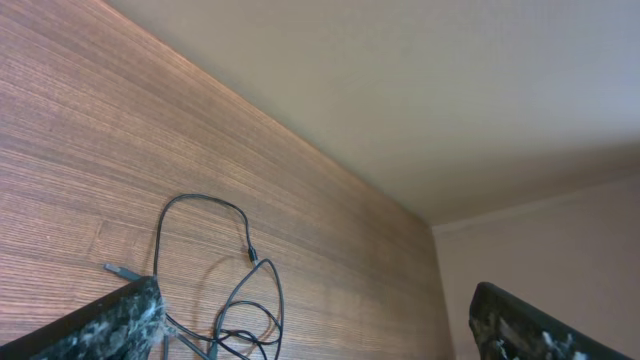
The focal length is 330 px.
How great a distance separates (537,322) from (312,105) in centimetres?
57.4

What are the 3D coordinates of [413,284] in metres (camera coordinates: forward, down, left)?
(0.855, 0.273, -0.246)

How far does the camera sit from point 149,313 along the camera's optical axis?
0.09 meters

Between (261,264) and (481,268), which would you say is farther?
(481,268)

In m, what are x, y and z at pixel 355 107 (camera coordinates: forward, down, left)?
(0.620, -0.141, -0.067)

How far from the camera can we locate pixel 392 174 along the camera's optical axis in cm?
82.5

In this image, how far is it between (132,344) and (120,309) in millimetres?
13

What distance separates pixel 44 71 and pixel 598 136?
38.38 inches

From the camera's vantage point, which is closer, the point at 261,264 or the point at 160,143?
the point at 160,143

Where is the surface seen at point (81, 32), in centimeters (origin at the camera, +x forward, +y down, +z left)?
(38.4, -17.8, 28.7)

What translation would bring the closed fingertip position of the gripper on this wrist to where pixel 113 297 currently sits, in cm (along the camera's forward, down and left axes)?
(-1.9, -0.6, 4.8)

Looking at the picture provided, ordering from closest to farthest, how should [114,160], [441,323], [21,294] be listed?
[21,294]
[114,160]
[441,323]

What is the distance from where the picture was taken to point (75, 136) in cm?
34.2

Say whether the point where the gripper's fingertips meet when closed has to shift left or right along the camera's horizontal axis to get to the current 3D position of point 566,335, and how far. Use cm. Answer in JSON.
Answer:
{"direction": "right", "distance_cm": 4.9}

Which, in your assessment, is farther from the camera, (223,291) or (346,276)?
(346,276)

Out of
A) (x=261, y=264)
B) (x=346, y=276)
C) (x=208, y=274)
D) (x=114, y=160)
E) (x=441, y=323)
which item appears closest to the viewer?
(x=114, y=160)

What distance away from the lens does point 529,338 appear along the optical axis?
2.78 inches

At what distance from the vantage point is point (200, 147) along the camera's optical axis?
1.531 feet

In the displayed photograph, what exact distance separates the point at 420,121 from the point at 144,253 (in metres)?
0.54

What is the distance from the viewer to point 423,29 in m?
0.48

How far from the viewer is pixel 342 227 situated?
681 mm

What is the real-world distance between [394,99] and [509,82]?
202mm

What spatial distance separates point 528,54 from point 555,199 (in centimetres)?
57.6

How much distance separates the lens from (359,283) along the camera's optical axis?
2.172 feet

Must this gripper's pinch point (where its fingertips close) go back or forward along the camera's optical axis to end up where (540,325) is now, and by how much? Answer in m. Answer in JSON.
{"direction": "back", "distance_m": 0.028}

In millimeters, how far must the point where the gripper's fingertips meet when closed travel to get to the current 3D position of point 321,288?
496

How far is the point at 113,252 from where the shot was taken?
334mm
